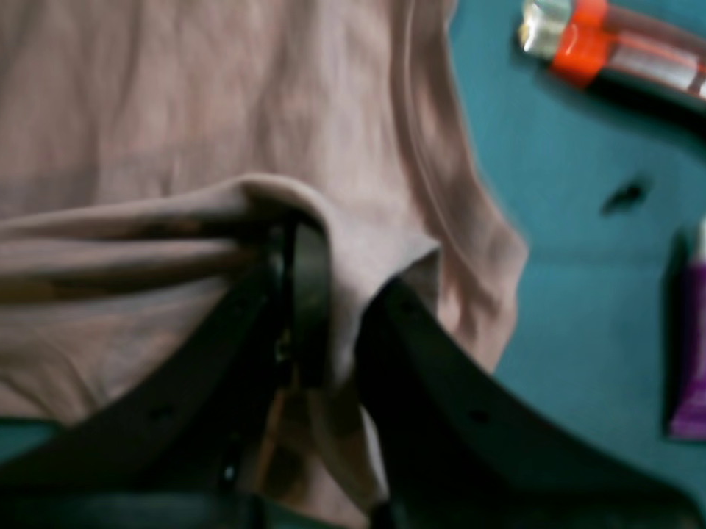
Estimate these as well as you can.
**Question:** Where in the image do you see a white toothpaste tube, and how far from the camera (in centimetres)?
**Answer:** not in frame

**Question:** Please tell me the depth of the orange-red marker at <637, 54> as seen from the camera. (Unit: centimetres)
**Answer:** 18.5

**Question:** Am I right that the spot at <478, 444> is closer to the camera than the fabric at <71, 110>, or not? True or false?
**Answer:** true

